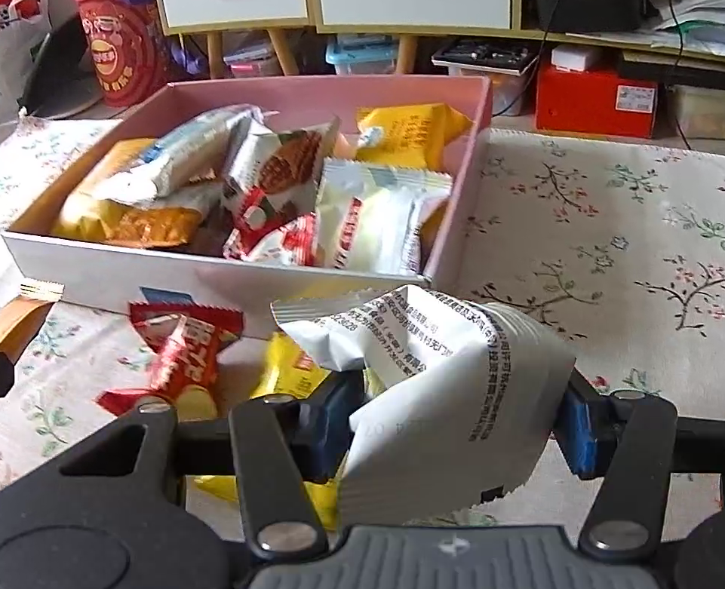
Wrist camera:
(1) Give me the depth of the point at (448,383).
A: 10 centimeters
B: 16 centimeters
C: 25 centimeters
Solution: A: 10 centimeters
(2) the depth at the point at (119,93)?
A: 73 centimeters
B: 132 centimeters
Solution: B: 132 centimeters
(3) How much distance separates the camera from the point at (379,56)?
A: 106 centimeters
B: 218 centimeters
C: 446 centimeters
Solution: A: 106 centimeters
(4) Report the depth difference of the point at (444,146) with respect to the point at (540,368).
A: 19 centimeters
B: 28 centimeters
Solution: A: 19 centimeters
(5) I'd like the distance from the camera to the point at (207,357).
A: 51 centimeters
B: 34 centimeters
C: 22 centimeters
D: 78 centimeters
Solution: C: 22 centimeters
(6) The point at (444,146) from the point at (207,357), distance?
A: 17 centimeters
B: 10 centimeters
C: 5 centimeters
Solution: A: 17 centimeters
(7) How far does the point at (691,315) lie from the point of view of this shot?
A: 11 centimeters
B: 5 centimeters
C: 23 centimeters
Solution: C: 23 centimeters
(8) Estimate, in the real 3D scene, the distance from the point at (119,93) to the point at (379,56).
A: 73 centimeters
B: 46 centimeters
C: 28 centimeters
D: 18 centimeters
Solution: A: 73 centimeters
